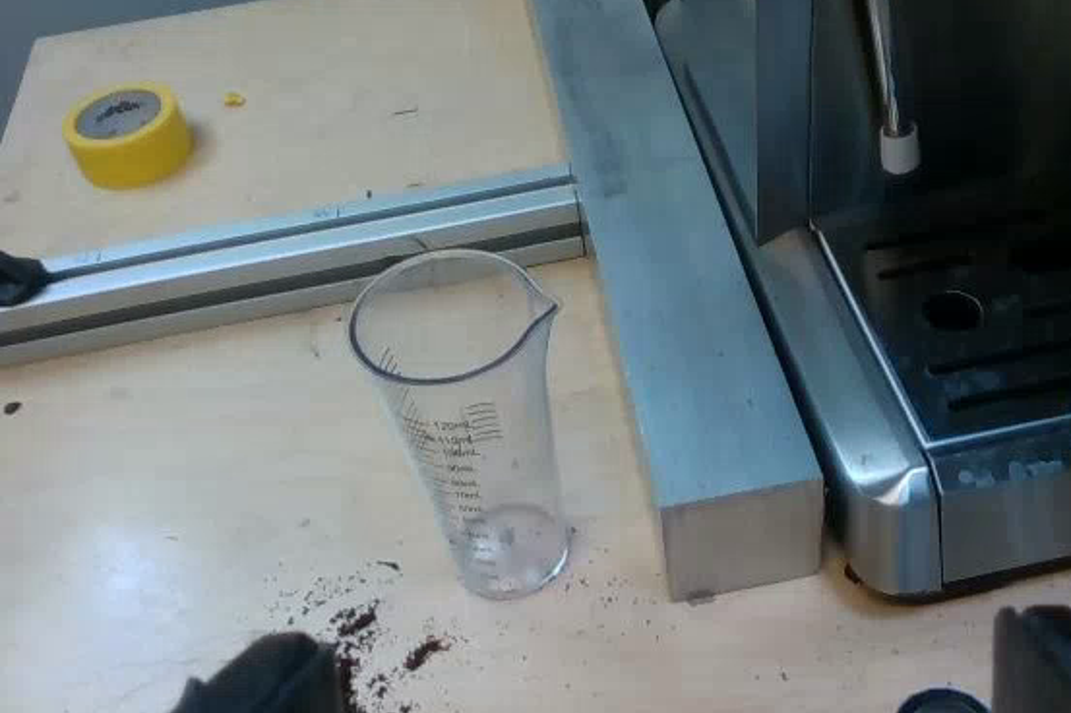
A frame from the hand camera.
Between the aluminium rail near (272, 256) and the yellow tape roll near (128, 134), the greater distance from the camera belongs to the yellow tape roll.
